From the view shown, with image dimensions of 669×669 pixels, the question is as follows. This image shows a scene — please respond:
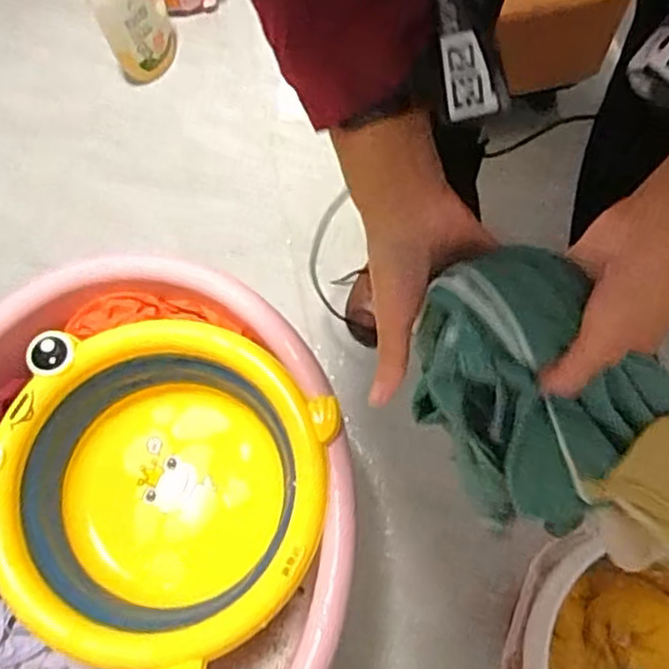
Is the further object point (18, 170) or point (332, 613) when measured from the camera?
point (18, 170)

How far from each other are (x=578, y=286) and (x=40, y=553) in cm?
49.7

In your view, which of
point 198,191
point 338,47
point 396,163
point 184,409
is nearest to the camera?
point 338,47

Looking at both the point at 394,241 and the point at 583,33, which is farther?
the point at 583,33

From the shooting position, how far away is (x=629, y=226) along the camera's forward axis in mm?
328

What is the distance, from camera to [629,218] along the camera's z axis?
0.33 metres

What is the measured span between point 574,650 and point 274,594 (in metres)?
0.36

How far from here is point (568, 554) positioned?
2.064ft

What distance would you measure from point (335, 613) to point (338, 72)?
16.27 inches

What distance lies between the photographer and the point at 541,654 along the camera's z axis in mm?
597

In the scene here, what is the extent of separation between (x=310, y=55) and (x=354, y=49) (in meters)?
0.02

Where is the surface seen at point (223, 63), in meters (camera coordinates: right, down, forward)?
(-0.176, -0.431, 1.101)

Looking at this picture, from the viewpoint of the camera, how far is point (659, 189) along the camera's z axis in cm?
32.1

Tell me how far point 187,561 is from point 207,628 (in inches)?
4.04

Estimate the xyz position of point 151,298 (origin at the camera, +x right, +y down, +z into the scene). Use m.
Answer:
(-0.191, -0.037, 0.718)

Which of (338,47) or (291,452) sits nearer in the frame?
(338,47)

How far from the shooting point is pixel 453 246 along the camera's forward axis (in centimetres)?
38.6

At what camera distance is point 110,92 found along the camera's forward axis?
114.9cm

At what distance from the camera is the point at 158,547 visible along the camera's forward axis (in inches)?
25.85

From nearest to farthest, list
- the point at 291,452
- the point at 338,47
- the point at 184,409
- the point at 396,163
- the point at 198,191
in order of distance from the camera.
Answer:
the point at 338,47, the point at 396,163, the point at 291,452, the point at 184,409, the point at 198,191

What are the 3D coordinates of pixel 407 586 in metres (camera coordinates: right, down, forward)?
(0.095, 0.325, 0.871)

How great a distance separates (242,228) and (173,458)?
0.44 meters

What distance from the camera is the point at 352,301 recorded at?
3.135ft
